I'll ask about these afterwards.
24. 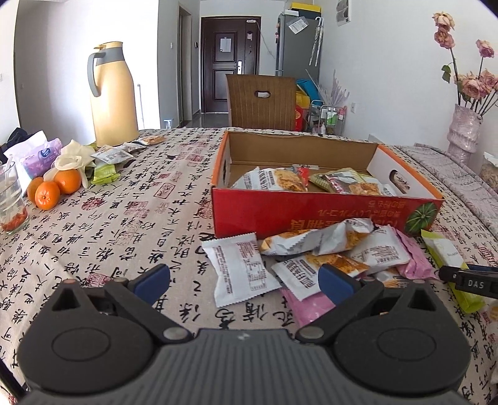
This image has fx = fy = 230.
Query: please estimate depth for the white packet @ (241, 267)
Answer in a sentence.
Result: In camera coordinates, the white packet @ (241, 267) has a depth of 22.0 cm.
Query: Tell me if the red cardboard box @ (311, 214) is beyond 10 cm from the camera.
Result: Yes
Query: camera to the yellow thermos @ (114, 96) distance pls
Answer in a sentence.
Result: The camera sees the yellow thermos @ (114, 96) at a depth of 50.9 cm.
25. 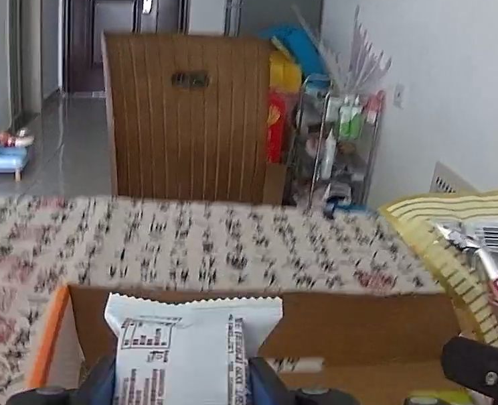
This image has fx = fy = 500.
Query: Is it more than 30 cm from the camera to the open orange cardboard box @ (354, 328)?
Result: Yes
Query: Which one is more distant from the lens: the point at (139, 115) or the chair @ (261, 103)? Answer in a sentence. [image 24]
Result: Out of the point at (139, 115) and the chair @ (261, 103), the one further from the camera is the point at (139, 115).
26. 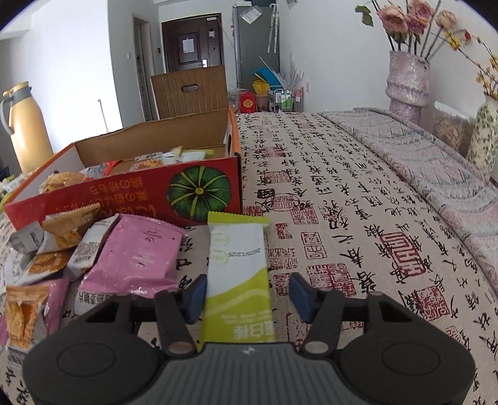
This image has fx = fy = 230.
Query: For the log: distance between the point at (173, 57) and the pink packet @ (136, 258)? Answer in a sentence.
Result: Taking depth into account, the point at (173, 57) and the pink packet @ (136, 258) are 496.3 cm apart.
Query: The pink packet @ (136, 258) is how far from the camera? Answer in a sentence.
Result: The camera is separated from the pink packet @ (136, 258) by 15.8 cm.
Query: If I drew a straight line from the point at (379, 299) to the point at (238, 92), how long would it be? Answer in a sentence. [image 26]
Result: The segment joining the point at (379, 299) and the point at (238, 92) has a length of 211.7 cm.
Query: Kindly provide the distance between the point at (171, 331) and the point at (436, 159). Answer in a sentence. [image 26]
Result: Between the point at (171, 331) and the point at (436, 159), the distance is 50.3 cm.
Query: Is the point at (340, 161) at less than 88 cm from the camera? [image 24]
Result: Yes
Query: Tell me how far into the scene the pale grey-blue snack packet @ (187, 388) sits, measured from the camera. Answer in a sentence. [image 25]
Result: The pale grey-blue snack packet @ (187, 388) sits 12.4 cm from the camera.
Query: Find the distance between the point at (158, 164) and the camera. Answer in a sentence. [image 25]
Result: Along the camera's viewing axis, the point at (158, 164) is 112.5 cm out.
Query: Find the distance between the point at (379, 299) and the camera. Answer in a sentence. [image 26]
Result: By my estimate, the point at (379, 299) is 7.7 cm from the camera.
